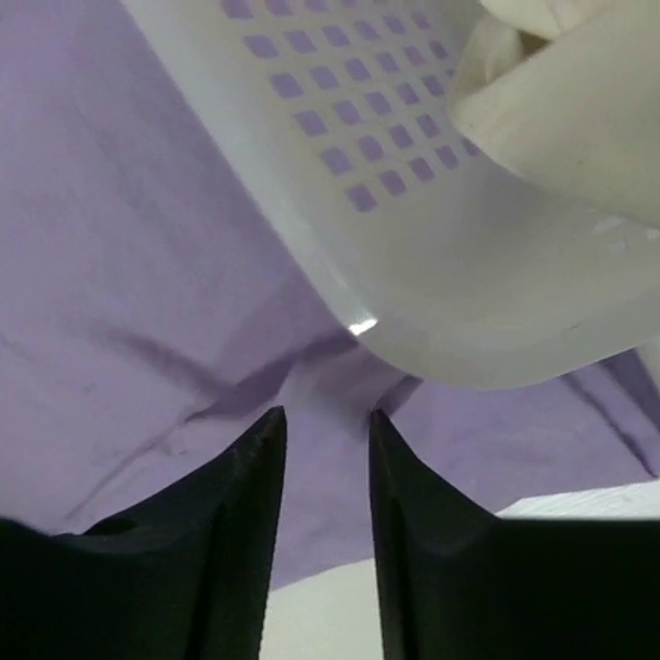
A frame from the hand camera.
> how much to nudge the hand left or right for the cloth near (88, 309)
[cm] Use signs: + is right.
-14.4
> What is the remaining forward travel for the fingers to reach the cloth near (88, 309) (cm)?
14.7
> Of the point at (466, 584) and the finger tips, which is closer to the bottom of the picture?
the point at (466, 584)
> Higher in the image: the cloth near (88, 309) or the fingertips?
the cloth near (88, 309)
